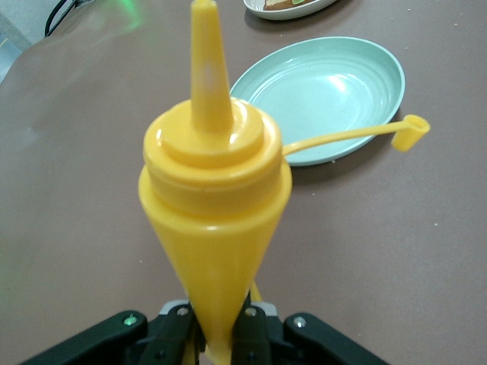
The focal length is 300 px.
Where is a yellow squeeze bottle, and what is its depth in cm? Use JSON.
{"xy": [215, 179], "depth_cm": 7.1}
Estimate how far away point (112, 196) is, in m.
0.377
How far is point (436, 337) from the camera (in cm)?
19.4
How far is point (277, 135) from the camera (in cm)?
7.9
